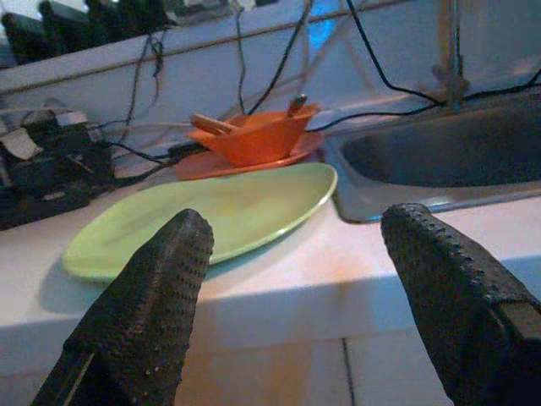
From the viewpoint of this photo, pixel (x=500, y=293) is 6.1 centimeters away.
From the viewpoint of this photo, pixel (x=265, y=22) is 59.0 centimeters away.
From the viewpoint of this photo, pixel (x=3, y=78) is 67.0 centimeters away.
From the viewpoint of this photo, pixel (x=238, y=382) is 23.4 centimeters away.
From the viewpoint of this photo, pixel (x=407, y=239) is 9.1 centimeters away.
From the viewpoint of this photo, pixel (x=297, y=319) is 20.3 centimeters away.
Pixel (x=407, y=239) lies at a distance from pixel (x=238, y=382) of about 19.2 centimeters.
